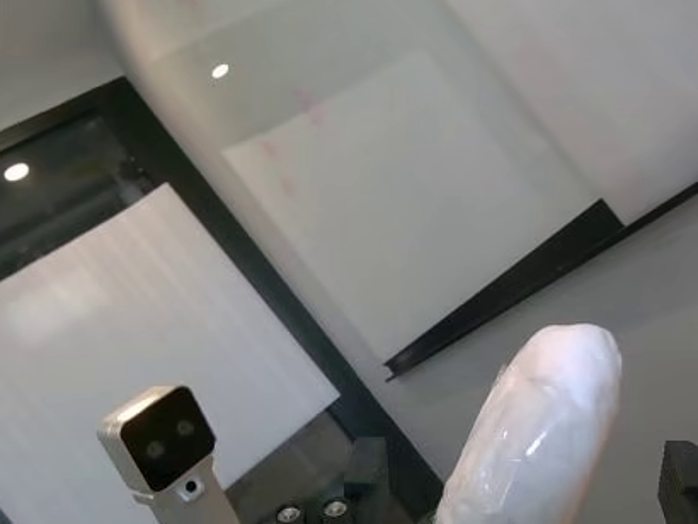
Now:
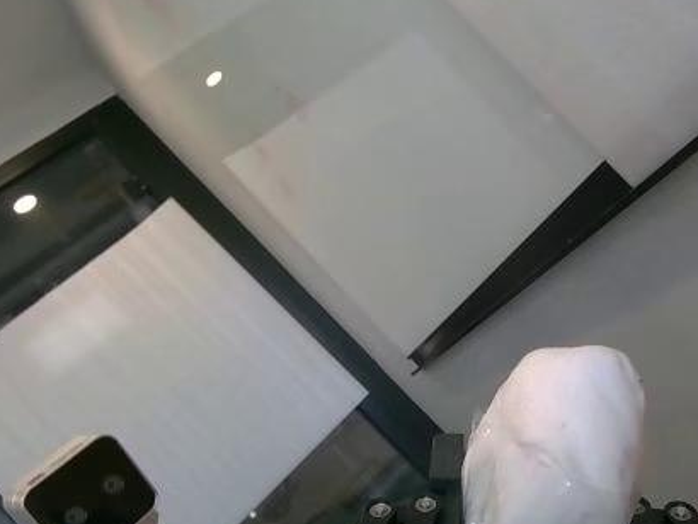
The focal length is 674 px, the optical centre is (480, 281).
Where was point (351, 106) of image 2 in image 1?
[366, 119]
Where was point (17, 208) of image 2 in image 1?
[8, 175]
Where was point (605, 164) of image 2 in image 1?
[601, 201]
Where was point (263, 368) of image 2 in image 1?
[238, 360]
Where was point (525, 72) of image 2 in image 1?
[538, 110]
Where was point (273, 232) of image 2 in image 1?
[265, 228]
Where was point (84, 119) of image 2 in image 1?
[89, 97]
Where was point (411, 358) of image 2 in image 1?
[387, 365]
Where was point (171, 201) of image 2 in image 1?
[166, 186]
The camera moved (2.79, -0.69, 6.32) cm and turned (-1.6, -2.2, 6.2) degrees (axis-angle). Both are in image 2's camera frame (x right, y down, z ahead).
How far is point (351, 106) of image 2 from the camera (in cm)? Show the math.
Match in image 1: (366, 119)
Lens distortion: small
Corrected for the turn = (366, 119) rotated by (1.6, 2.2, -6.2) degrees = (374, 112)
Shift in x = 374 − 351 = 23 px
Pixels from centre = 374 − 480 = -106 px
Depth = (focal length × move right − pixels from centre × move ahead) / shift = (674 × 2.79 − (-106) × 6.32) / 23 = (1880.46 − (-669.92)) / 23 = 2550.38 / 23 = 110.9 cm
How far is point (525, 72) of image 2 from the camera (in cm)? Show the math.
Match in image 1: (538, 110)
Lens distortion: small
Corrected for the turn = (538, 110) rotated by (1.6, 2.2, -6.2) degrees = (545, 82)
Shift in x = 545 − 525 = 20 px
Pixels from centre = 545 − 480 = 65 px
Depth = (focal length × move right − pixels from centre × move ahead) / shift = (674 × 2.79 − 65 × 6.32) / 20 = (1880.46 − 410.8) / 20 = 1469.66 / 20 = 73.5 cm
